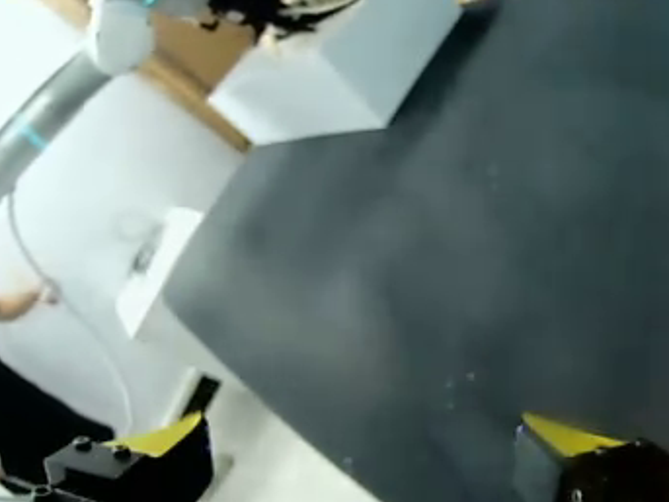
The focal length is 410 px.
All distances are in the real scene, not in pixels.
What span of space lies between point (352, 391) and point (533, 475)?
0.252 meters

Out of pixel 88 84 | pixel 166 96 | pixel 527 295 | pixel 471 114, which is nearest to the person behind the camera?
pixel 527 295

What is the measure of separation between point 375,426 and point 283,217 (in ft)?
1.123

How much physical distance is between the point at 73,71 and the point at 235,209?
36.6 centimetres

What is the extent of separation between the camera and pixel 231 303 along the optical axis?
21.33 inches

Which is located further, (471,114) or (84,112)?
(84,112)

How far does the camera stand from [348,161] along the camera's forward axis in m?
0.536

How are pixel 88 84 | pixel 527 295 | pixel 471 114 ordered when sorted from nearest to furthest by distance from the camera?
pixel 527 295
pixel 471 114
pixel 88 84

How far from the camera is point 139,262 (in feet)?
4.850

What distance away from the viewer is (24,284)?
1.259 metres

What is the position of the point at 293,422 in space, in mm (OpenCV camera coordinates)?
(-39, 154, 351)

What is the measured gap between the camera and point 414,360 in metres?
0.303

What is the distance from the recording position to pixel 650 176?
0.242m

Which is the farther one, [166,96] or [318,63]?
[166,96]

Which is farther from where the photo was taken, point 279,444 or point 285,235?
point 279,444

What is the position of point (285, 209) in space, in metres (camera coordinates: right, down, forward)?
(-0.068, -0.058, 0.575)

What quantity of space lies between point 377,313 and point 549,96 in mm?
278

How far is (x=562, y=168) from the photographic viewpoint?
0.303 meters

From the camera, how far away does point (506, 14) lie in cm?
49.9

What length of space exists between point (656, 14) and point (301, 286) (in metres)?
0.530

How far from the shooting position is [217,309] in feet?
1.827

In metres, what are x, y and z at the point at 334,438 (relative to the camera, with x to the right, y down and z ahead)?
(-0.002, 0.151, 0.312)

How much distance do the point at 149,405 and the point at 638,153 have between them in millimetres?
1891
